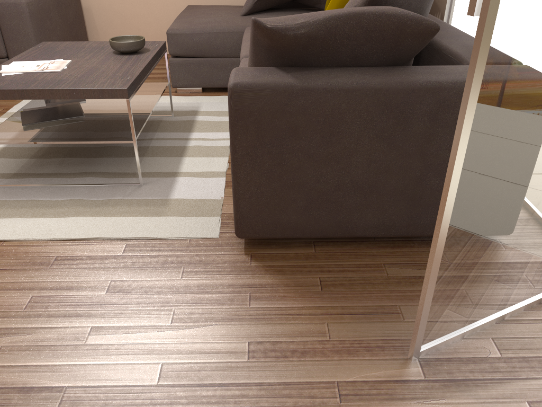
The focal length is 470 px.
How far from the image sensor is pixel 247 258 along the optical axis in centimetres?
206

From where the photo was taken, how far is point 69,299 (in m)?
1.83

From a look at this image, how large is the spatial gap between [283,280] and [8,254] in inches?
48.6

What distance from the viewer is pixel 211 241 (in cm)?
217

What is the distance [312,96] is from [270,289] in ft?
2.52

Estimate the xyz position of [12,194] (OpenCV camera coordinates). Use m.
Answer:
(-1.40, -0.05, 2.54)

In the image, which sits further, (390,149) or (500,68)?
(390,149)

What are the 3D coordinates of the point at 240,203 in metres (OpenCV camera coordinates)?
(-0.13, 0.00, 1.98)

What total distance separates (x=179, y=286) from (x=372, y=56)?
3.95 feet

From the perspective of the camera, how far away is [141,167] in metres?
2.81

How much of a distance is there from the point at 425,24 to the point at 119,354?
161 cm

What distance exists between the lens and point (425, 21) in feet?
5.68

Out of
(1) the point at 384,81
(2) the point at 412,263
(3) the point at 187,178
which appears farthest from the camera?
(3) the point at 187,178

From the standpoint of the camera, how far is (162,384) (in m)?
1.49

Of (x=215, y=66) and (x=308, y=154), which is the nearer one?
(x=308, y=154)

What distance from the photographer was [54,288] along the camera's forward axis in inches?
74.4

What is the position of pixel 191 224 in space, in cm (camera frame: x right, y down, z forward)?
(-39, 10, 229)

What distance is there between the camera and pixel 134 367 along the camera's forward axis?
1.55 meters

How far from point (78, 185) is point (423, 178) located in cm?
183

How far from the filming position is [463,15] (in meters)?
3.16

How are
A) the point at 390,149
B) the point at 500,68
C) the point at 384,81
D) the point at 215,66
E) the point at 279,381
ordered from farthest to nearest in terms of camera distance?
the point at 215,66
the point at 390,149
the point at 384,81
the point at 279,381
the point at 500,68

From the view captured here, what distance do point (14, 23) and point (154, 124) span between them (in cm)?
154

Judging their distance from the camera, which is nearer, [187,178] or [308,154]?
[308,154]
